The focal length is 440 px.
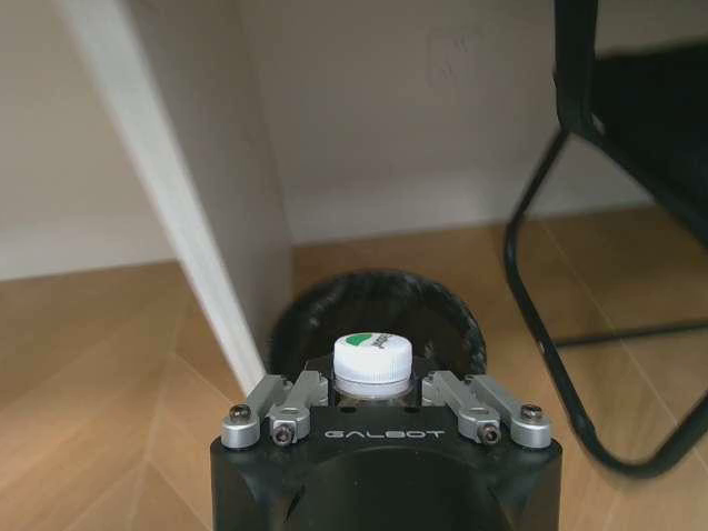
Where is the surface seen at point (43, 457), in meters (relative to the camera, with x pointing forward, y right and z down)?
(0.655, -0.477, 0.295)

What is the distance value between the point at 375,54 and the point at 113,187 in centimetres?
55.6

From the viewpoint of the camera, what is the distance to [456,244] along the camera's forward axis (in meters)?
0.936

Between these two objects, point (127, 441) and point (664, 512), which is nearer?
point (664, 512)

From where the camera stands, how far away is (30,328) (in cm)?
85.4

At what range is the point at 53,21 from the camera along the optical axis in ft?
2.156

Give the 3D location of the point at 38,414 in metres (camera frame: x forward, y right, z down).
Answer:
(0.711, -0.527, 0.250)

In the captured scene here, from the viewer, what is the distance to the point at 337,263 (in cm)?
93.6

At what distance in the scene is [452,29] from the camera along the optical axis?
71.1cm

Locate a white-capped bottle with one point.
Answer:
[374, 362]

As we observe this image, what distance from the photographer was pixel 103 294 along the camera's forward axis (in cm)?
91.1

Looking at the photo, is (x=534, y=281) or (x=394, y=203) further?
(x=394, y=203)

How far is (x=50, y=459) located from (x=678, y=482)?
0.896 m

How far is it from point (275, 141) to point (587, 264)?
654mm

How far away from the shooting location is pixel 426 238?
96.6cm

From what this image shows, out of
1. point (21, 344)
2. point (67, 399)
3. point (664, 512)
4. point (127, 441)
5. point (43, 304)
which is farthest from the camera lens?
point (43, 304)

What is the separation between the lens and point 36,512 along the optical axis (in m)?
0.595

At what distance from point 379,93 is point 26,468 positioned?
82.2cm

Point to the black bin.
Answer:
(376, 314)
